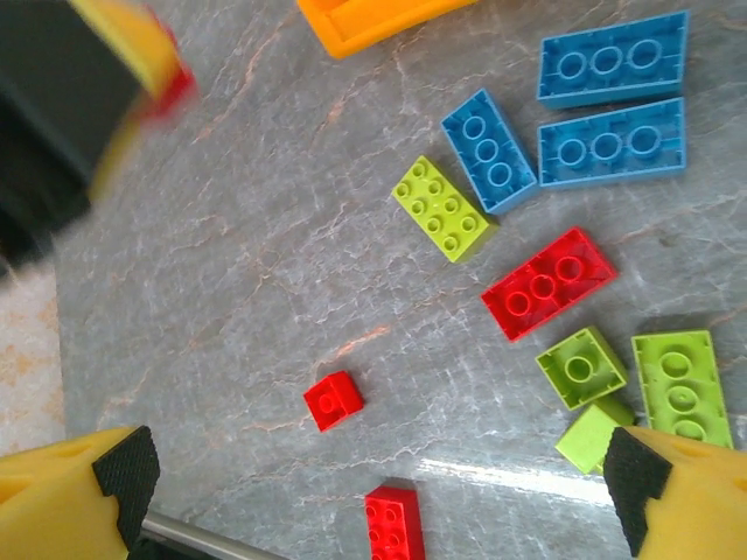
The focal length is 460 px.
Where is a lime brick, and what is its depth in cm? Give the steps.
Position in the image: (581, 366)
Endpoints: (555, 388), (610, 351)
Span in the image = √((610 - 555)² + (388 - 351)²) = 66 px
Actual span ≈ 3.4 cm
Distance = focal length × actual span / span in the image = 460 × 3.4 / 66 = 23.7 cm
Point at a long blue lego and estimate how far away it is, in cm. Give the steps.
Position in the image: (634, 58)
Endpoints: (610, 27), (618, 100)
Span in the image = √((618 - 610)² + (100 - 27)²) = 73 px
Actual span ≈ 3.5 cm
Distance = focal length × actual span / span in the image = 460 × 3.5 / 73 = 22.1 cm
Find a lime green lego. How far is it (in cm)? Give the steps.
Position in the image: (455, 226)
Endpoints: (404, 176), (478, 247)
Span in the image = √((478 - 404)² + (247 - 176)²) = 103 px
Actual span ≈ 6.5 cm
Distance = focal length × actual span / span in the image = 460 × 6.5 / 103 = 29.0 cm
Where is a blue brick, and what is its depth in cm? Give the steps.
Position in the image: (483, 140)
Endpoints: (465, 102), (516, 205)
Span in the image = √((516 - 465)² + (205 - 102)²) = 115 px
Actual span ≈ 6.7 cm
Distance = focal length × actual span / span in the image = 460 × 6.7 / 115 = 26.8 cm
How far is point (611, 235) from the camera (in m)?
0.24
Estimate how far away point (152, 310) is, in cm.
50.1
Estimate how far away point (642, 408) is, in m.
0.23
